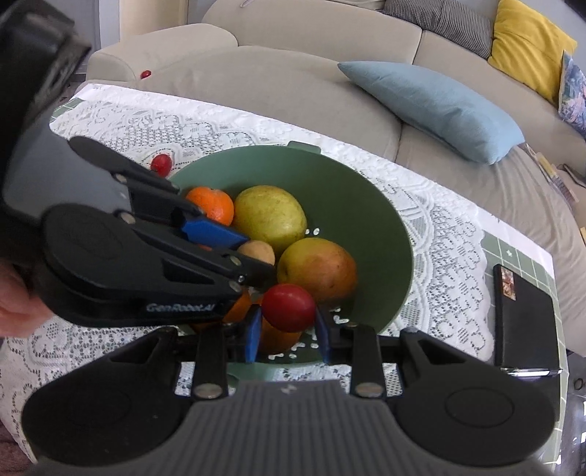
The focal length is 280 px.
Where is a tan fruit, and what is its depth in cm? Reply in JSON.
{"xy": [318, 265], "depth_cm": 19.8}
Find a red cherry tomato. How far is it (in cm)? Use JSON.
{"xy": [288, 306], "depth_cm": 13.4}
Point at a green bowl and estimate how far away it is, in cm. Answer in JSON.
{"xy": [344, 209], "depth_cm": 25.1}
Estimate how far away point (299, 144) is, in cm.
25.3
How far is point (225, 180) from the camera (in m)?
0.247
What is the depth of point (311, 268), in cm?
19.7
